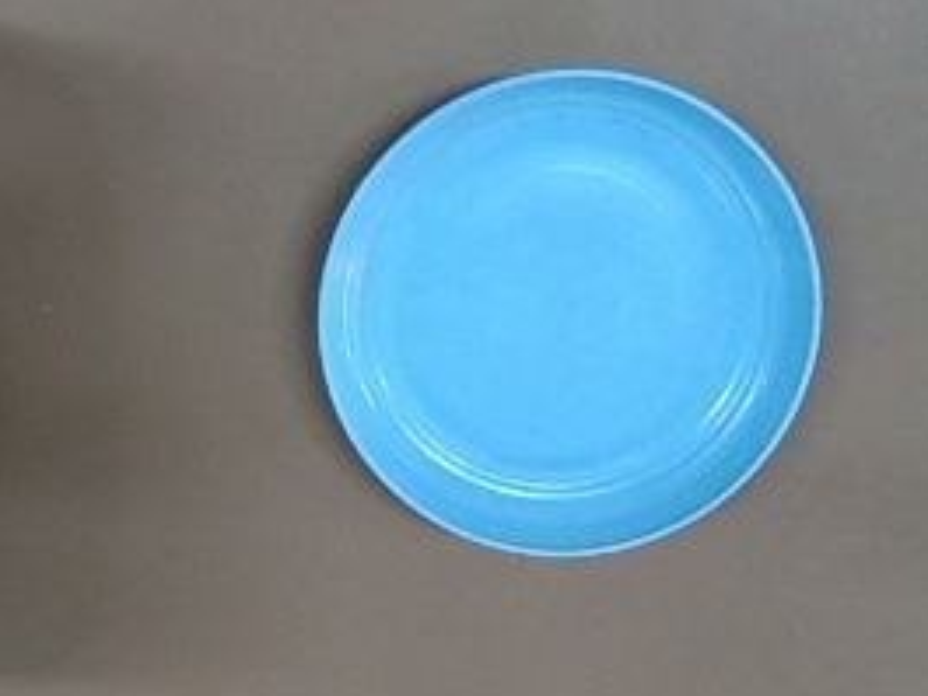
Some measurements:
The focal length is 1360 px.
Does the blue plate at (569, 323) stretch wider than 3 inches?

Yes.

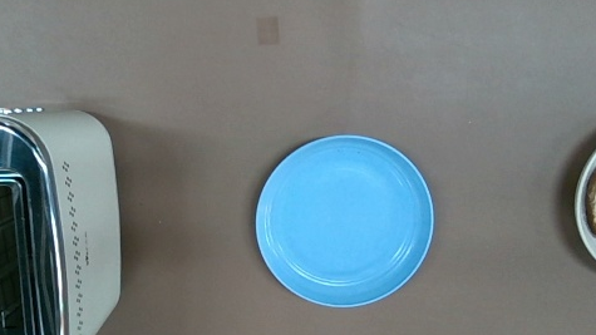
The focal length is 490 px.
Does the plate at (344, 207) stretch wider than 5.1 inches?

Yes.

